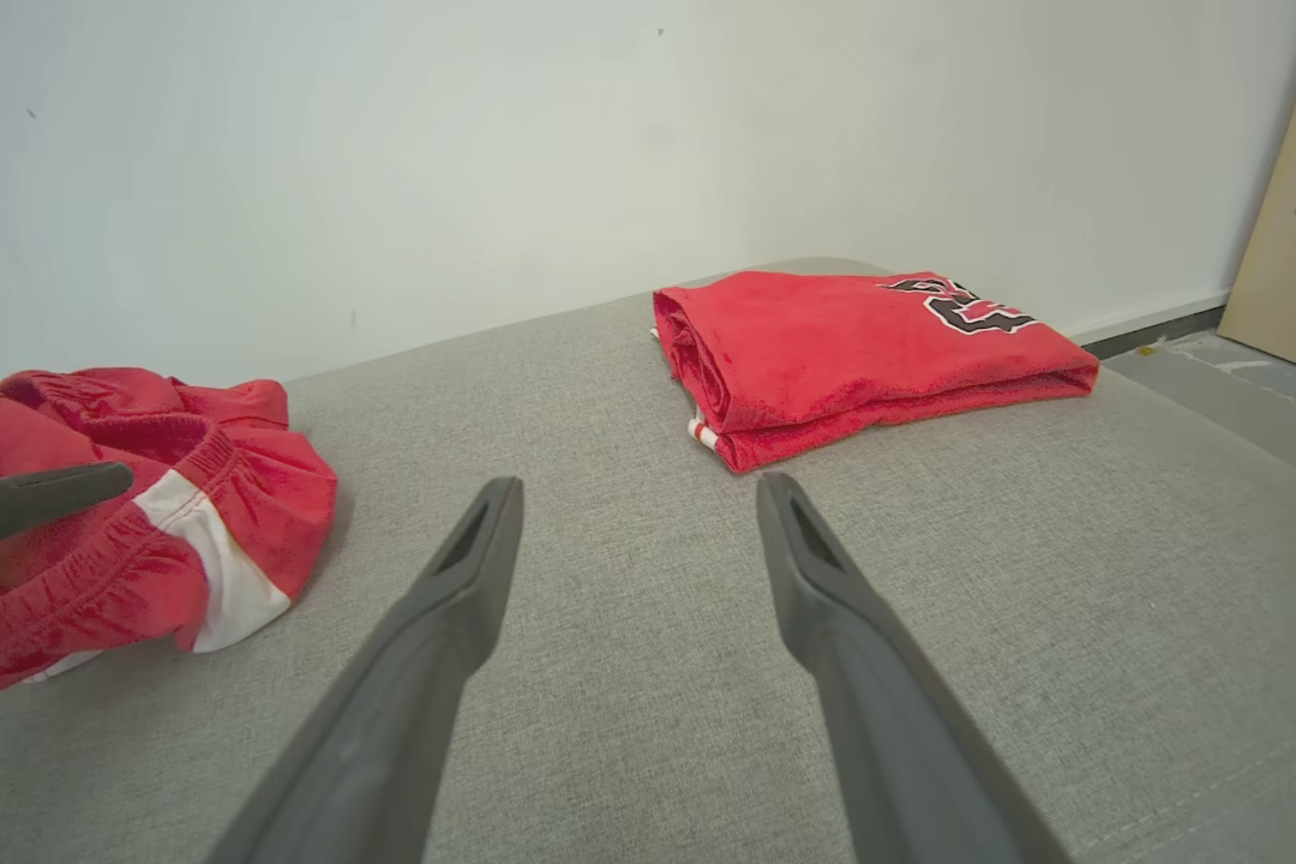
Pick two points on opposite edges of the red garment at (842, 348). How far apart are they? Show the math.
True span ≈ 19.6 cm
Edges: (683, 384), (1015, 310)
Span in pixels = sqrt((1015 - 683)^2 + (384 - 310)^2) = 340 px
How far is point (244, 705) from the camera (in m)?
0.213
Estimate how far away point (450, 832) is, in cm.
17.4
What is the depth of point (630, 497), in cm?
27.1
